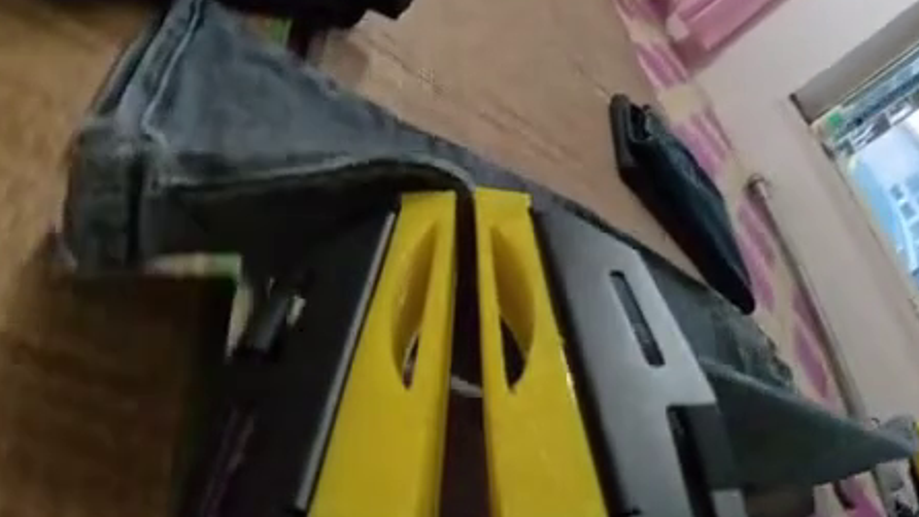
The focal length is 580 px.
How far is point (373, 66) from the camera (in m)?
0.528
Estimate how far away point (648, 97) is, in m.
1.262
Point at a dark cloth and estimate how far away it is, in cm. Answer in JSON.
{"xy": [676, 190], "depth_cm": 83.0}
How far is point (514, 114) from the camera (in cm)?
69.6
